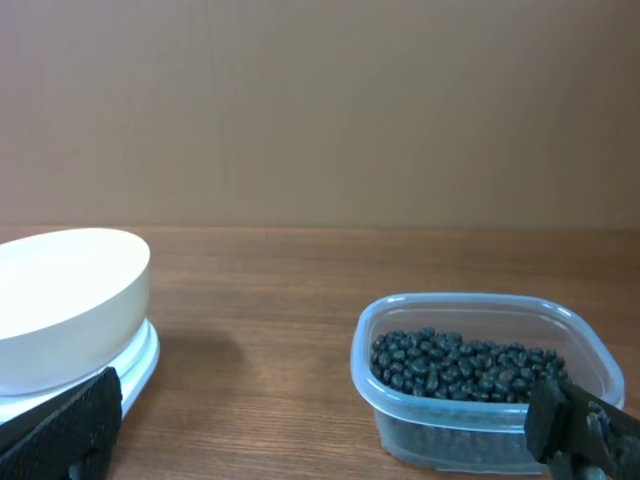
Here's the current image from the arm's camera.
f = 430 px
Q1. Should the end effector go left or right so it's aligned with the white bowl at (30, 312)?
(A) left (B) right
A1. (A)

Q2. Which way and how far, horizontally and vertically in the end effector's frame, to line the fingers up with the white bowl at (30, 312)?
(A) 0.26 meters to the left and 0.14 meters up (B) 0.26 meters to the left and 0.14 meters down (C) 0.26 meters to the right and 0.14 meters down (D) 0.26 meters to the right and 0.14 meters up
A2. (B)

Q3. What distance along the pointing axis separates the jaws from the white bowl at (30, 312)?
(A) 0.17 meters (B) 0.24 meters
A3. (B)

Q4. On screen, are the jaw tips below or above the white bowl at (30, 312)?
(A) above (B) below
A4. (B)

